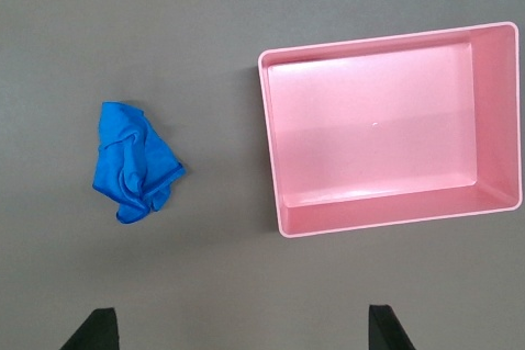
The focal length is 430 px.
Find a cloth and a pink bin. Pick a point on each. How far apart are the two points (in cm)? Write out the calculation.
Cloth: at (138, 168), depth: about 58.2 cm
Pink bin: at (394, 130), depth: about 62.7 cm
Offset in the image plane: about 36.8 cm
Depth offset = 62.7 - 58.2 = 4.5 cm
Distance = sqrt(offset in the image plane^2 + depth offset^2) = sqrt(36.8^2 + 4.5^2) = 37.1 cm
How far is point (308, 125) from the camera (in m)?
0.629
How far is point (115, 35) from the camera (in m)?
0.599
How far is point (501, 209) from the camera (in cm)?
55.6
